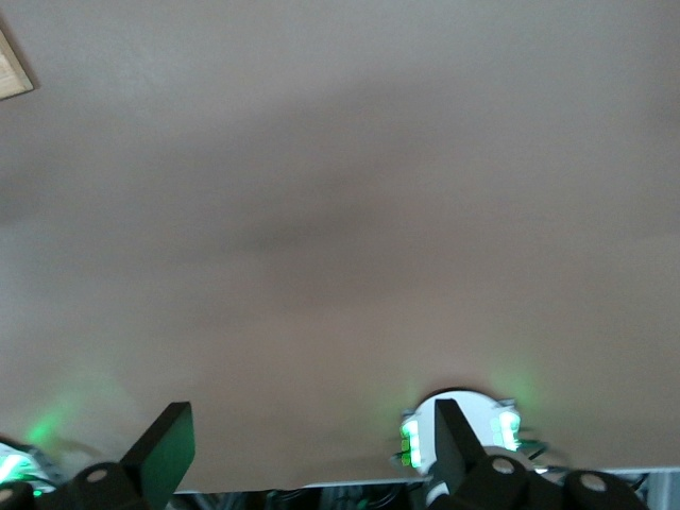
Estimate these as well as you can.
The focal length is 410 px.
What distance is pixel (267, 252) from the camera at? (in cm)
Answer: That's 58.0 cm.
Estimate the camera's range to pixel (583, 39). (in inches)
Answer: 15.9 in or so.
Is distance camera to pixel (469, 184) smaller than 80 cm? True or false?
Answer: True
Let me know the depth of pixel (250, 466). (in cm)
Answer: It's 85.5 cm away.
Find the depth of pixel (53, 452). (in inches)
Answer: Estimated at 36.6 in.
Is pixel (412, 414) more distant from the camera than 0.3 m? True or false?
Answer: True
